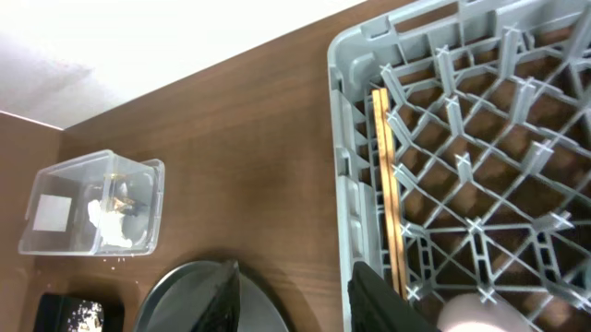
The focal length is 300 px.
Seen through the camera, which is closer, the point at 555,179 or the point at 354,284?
the point at 354,284

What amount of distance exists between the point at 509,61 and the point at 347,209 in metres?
0.22

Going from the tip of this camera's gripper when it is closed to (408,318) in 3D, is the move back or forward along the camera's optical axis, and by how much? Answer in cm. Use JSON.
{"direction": "back", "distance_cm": 3.5}

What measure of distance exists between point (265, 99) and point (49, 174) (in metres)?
0.57

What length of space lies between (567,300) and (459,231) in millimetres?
94

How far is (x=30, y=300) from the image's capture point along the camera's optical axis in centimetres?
78.2

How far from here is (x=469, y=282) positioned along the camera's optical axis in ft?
0.95

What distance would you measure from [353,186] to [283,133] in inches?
7.97

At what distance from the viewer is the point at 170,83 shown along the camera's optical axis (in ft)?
2.22

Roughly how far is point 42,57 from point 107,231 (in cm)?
37.4

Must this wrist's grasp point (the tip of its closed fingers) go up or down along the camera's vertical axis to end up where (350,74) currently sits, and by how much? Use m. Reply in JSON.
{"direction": "up", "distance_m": 0.140}

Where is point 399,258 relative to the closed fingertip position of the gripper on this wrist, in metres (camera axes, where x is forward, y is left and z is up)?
(0.206, -0.108, -0.060)

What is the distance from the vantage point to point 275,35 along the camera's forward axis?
52.9cm

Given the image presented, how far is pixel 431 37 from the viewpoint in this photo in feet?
1.10

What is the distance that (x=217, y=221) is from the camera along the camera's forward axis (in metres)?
0.50

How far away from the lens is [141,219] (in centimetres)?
58.9

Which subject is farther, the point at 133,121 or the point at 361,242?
the point at 133,121

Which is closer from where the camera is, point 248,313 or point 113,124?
point 248,313

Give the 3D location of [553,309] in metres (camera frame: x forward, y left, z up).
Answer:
(0.259, -0.228, -0.126)

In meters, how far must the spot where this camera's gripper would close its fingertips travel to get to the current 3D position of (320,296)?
0.32

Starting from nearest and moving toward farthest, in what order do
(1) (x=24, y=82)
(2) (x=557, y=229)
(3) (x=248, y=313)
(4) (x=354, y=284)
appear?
(4) (x=354, y=284), (2) (x=557, y=229), (3) (x=248, y=313), (1) (x=24, y=82)

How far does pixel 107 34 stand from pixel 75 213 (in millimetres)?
462

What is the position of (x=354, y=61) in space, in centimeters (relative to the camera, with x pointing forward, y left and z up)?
(35.8, -7.3, 12.4)

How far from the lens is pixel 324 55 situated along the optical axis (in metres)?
0.47

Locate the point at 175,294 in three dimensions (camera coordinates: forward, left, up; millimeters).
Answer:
(507, 199, -221)

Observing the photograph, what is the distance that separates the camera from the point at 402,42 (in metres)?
0.34

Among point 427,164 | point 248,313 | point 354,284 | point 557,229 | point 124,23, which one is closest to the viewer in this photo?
point 354,284
